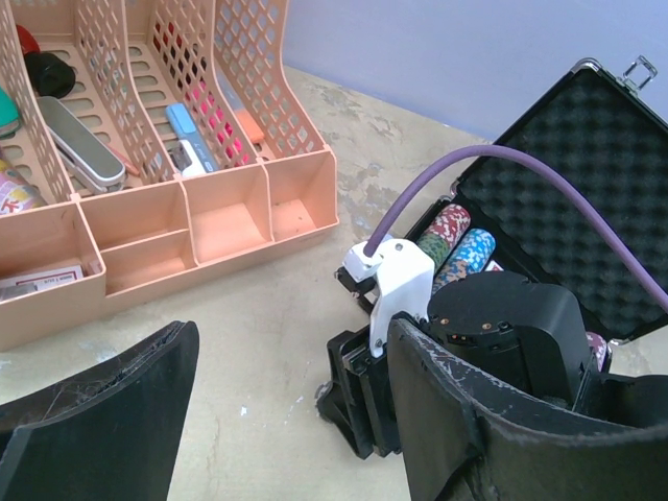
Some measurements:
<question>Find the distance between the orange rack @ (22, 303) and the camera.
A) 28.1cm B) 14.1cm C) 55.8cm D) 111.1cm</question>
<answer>A)</answer>
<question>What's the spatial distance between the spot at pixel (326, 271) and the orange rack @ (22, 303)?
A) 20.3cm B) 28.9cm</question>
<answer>B)</answer>
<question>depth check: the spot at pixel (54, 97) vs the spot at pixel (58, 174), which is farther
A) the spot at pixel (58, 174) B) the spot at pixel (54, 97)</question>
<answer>B)</answer>
